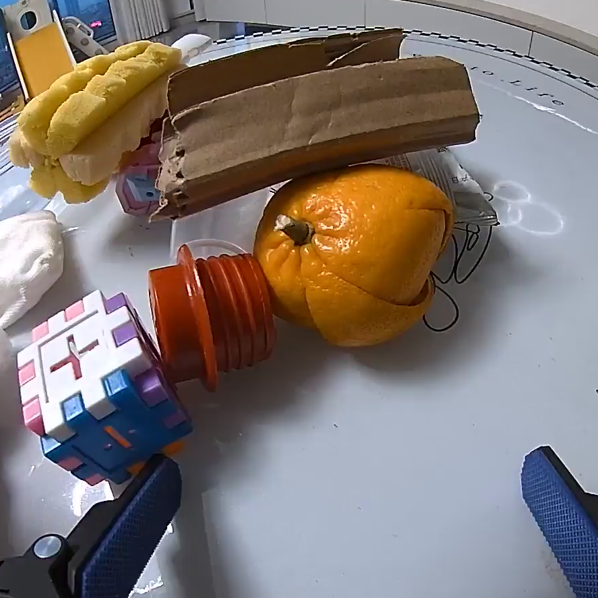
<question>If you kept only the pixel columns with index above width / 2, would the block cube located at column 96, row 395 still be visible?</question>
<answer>no</answer>
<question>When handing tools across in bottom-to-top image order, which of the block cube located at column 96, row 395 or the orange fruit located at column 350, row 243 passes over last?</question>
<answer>the orange fruit</answer>
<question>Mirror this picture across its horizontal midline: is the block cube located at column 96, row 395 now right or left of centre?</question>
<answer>left</answer>
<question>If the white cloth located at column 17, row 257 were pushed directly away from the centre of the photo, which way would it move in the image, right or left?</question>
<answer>left</answer>
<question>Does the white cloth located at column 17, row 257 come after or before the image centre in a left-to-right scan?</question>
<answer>before</answer>
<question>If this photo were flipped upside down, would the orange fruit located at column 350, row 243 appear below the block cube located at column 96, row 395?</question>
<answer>yes</answer>
